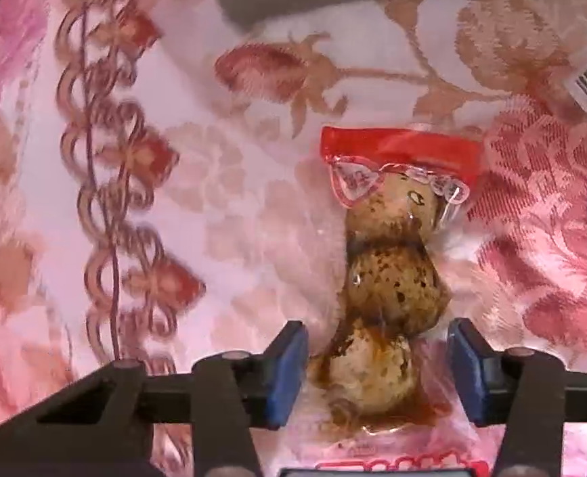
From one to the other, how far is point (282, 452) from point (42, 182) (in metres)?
0.143

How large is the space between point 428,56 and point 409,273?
0.278ft

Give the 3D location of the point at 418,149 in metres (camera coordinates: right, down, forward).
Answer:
(0.046, -0.033, 0.179)

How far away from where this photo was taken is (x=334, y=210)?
179 mm

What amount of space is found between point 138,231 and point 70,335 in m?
0.050

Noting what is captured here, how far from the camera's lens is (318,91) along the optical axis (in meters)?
0.182

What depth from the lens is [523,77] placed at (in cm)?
17.5

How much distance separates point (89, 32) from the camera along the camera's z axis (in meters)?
0.184

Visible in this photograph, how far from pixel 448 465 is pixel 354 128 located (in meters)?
0.124

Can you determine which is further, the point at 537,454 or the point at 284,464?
the point at 284,464

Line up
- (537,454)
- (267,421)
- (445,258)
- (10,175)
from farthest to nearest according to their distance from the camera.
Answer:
(10,175) > (445,258) > (267,421) > (537,454)

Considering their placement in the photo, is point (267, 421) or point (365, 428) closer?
point (267, 421)

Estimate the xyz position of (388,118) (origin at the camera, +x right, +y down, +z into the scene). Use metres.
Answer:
(0.035, -0.045, 0.181)

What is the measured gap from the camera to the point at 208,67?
7.21 inches

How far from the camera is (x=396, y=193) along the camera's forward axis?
0.532ft

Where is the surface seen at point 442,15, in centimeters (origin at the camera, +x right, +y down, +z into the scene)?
(5.4, -8.4, 16.8)

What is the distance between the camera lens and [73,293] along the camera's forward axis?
0.185 meters

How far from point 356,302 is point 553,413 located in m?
0.084

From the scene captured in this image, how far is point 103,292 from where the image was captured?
18.3 centimetres

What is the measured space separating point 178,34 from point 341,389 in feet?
0.470

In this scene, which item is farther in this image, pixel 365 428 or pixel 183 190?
pixel 183 190

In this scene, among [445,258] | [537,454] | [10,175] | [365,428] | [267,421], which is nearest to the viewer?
[537,454]

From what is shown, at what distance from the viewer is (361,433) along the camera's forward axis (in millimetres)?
151
